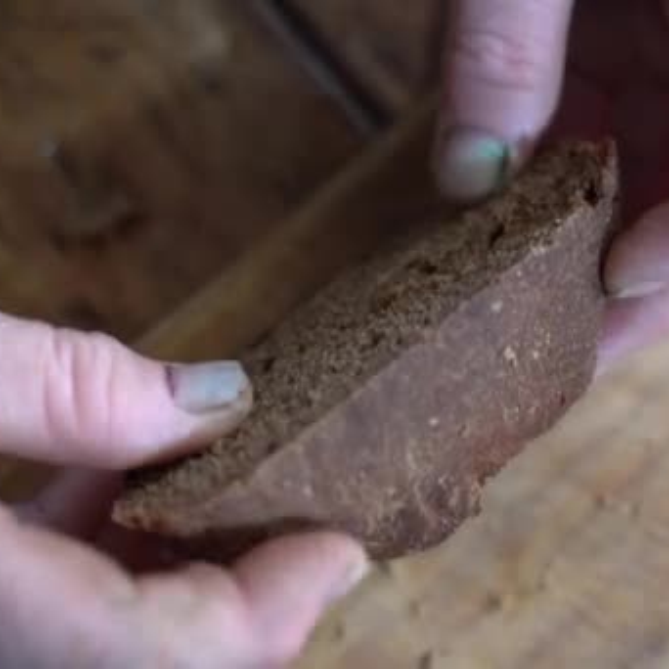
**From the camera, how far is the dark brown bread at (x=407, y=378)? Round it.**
I'd estimate 14 in.

